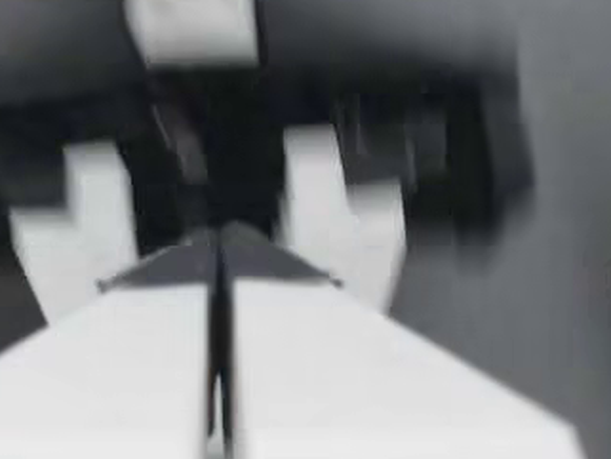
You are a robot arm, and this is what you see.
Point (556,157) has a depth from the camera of 37.6 cm.
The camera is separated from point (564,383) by 33.4 cm.
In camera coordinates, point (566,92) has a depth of 39.1 cm.
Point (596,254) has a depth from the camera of 35.8 cm.
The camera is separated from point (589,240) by 36.0 cm.
